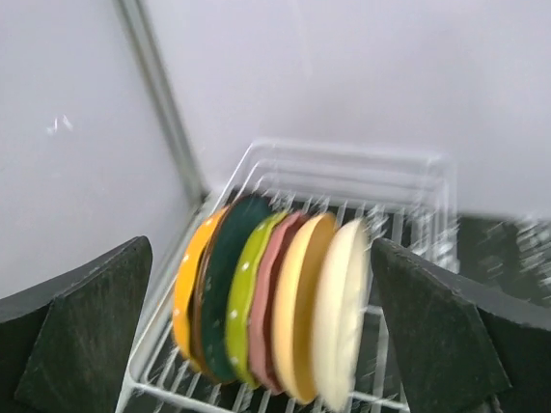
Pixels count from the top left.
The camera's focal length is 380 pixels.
Next, the distance between the point at x=274, y=28 and the point at x=318, y=35.
Options: 5.8 centimetres | 9.7 centimetres | 16.5 centimetres
5.8 centimetres

Calculate the distance from the point at x=151, y=84 to the point at x=197, y=48.
Options: 4.4 centimetres | 9.2 centimetres
9.2 centimetres

Could you check if the point at x=318, y=35 is closer to the camera than 30 centimetres?
Options: No | Yes
No

Is distance camera to the point at x=274, y=28 smaller than 30 centimetres?
Options: Yes | No
No

Estimate depth: the point at x=69, y=23.
Options: 4.7 centimetres | 9.7 centimetres | 20.0 centimetres | 41.3 centimetres
41.3 centimetres

How far off is the point at x=197, y=48 from whoever took this picture?
Options: 52.6 centimetres | 84.5 centimetres
52.6 centimetres

